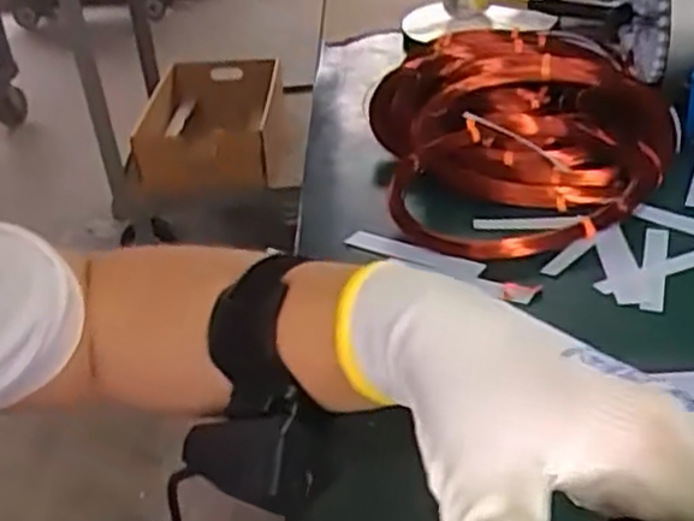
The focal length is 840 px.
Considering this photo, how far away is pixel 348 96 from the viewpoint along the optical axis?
0.933 metres

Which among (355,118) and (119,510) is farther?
(119,510)

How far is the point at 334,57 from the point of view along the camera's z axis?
108.5 cm

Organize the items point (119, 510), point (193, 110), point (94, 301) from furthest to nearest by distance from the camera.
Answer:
point (193, 110)
point (119, 510)
point (94, 301)

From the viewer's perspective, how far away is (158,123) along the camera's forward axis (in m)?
2.372

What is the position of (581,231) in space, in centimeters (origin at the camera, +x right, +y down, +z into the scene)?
(17.5, -2.2, 62.8)

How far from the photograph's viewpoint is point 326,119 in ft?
3.051

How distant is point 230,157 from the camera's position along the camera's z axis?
2042 millimetres

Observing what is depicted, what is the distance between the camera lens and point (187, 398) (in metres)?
0.363

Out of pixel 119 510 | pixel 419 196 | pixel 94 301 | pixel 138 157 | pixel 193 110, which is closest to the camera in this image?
pixel 94 301

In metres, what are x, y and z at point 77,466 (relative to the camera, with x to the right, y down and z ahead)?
(-0.505, 0.385, 1.579)

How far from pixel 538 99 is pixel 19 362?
1.944 feet

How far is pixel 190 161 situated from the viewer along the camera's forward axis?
206.7 centimetres

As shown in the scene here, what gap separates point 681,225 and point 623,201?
0.153ft

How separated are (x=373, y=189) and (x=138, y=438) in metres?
0.990

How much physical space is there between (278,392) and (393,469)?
0.533 feet

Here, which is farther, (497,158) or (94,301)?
(497,158)

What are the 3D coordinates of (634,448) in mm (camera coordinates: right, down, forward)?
(77, 50, 225)

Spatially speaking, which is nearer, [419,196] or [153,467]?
[419,196]

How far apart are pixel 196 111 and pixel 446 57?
170.3 centimetres

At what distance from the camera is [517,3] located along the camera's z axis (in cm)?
103.3

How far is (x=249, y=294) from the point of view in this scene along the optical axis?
34.2 centimetres

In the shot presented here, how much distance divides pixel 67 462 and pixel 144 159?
0.799 meters
